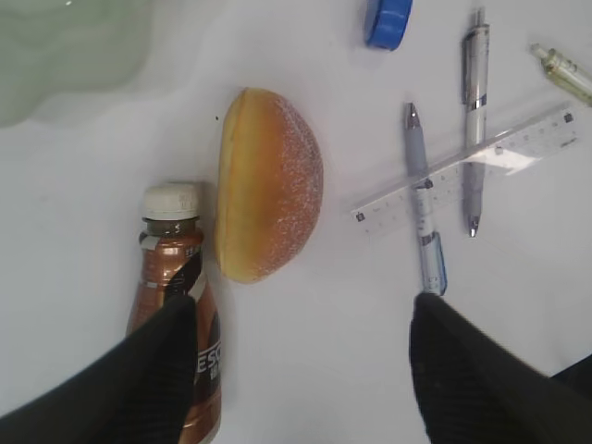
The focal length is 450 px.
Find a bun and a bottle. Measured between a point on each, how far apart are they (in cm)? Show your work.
Bun: at (269, 185), depth ≈ 24.4 cm
Bottle: at (177, 268), depth ≈ 26.4 cm
Offset across the image ≈ 7.2 cm
Depth offset = 26.4 − 24.4 = 2.0 cm
Distance = √(offset across the image² + depth offset²) = √(7.2² + 2.0²) = 7.5 cm
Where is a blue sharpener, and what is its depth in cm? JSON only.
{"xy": [388, 20], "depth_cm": 26.1}
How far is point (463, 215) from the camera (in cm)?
31.6
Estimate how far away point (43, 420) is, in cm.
6.6
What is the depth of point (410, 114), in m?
0.298
